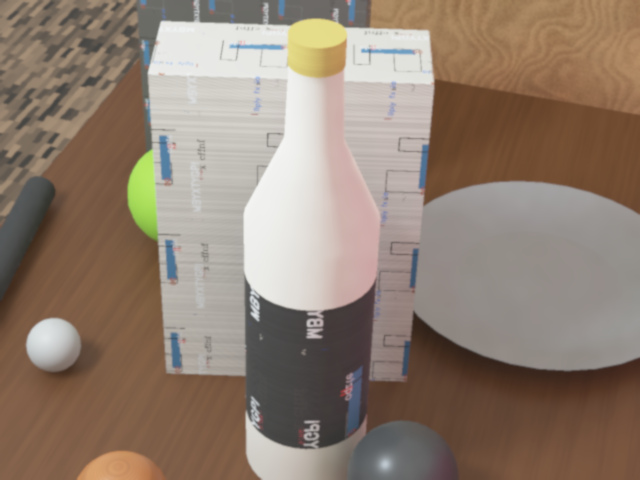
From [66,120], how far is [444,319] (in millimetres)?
1568

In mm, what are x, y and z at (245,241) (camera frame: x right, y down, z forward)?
(-41, 1, 723)

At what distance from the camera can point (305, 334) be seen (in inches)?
28.60

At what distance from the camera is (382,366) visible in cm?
88.0

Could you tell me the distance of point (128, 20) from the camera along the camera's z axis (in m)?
2.67

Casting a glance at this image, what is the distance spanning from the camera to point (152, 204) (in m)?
0.95

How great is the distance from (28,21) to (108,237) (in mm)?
1759

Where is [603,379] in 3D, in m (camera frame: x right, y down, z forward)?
(0.195, 0.096, 0.896)

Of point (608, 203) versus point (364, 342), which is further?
point (608, 203)

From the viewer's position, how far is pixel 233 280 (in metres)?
0.84

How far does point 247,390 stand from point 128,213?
11.35 inches

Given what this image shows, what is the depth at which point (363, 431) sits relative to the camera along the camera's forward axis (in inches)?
31.84

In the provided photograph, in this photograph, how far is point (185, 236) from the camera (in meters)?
0.82

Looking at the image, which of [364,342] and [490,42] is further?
[490,42]

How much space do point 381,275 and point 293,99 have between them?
0.20m

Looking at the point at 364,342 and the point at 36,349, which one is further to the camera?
the point at 36,349

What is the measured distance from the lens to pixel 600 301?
95.6cm
